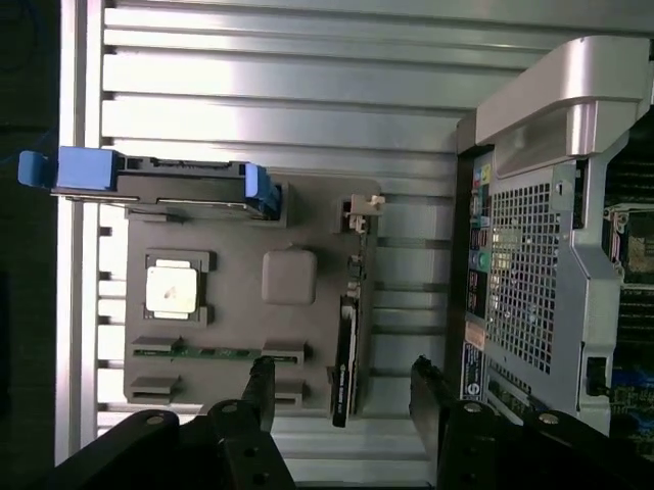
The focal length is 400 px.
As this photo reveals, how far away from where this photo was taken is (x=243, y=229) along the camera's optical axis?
13.84 inches

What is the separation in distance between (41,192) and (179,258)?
47.98 inches

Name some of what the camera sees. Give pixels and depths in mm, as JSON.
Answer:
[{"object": "gpu", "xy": [348, 347], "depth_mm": 284}]

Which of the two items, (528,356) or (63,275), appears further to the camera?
(63,275)

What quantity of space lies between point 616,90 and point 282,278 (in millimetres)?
191

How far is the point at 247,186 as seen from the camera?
19.5 cm

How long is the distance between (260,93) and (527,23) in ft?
0.81

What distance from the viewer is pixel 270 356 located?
0.34 m

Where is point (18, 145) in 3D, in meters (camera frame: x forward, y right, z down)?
(1.249, -0.965, -0.328)

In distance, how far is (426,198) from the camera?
364 millimetres

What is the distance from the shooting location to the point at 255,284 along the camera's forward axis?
0.35 metres

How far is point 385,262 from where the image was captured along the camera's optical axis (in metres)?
0.36

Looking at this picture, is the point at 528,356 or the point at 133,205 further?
the point at 528,356

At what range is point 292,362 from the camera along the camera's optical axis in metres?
0.34

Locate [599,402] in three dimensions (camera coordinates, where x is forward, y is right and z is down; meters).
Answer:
(0.200, 0.138, 0.077)

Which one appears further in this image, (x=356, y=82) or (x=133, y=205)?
(x=356, y=82)

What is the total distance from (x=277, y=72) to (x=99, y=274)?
0.24m

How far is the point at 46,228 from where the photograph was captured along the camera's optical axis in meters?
1.26
